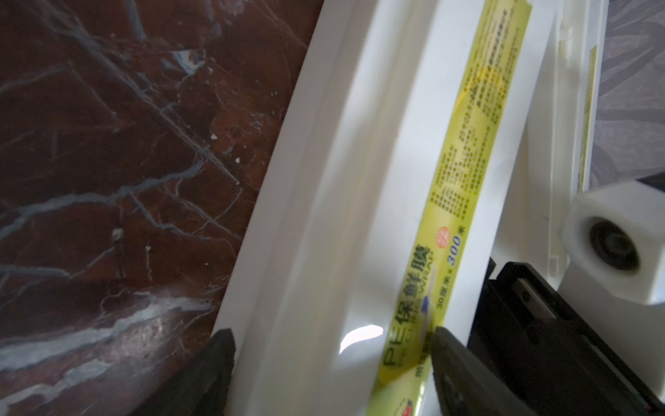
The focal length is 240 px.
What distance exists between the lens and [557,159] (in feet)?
0.771

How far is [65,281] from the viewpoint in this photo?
0.317 ft

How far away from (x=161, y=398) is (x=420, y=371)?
0.290 feet

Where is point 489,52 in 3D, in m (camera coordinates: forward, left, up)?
(0.097, -0.064, 0.059)

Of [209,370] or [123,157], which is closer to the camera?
[209,370]

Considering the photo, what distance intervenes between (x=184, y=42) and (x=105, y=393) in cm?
15.5

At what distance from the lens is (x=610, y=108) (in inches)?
21.11

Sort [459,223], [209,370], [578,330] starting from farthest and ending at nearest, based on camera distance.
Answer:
[578,330]
[459,223]
[209,370]

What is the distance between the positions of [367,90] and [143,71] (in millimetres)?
97

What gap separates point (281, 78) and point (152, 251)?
0.108 metres

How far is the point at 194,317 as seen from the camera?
0.128 metres

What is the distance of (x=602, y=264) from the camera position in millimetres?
95

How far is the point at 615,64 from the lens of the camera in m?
0.535

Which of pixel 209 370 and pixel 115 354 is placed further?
pixel 115 354

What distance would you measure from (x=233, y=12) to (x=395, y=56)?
9.1 centimetres

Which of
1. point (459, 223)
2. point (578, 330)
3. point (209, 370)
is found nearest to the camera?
point (209, 370)

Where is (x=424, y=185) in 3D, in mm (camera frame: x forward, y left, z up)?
(88, -33, 8)

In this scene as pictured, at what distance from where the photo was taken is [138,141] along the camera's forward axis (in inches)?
4.10

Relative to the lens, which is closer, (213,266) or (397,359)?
(397,359)

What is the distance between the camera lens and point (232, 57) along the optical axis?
122mm

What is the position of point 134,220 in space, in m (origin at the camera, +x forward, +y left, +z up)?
(0.107, 0.089, -0.005)

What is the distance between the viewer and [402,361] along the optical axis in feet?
0.302

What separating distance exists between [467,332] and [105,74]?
18.8 cm
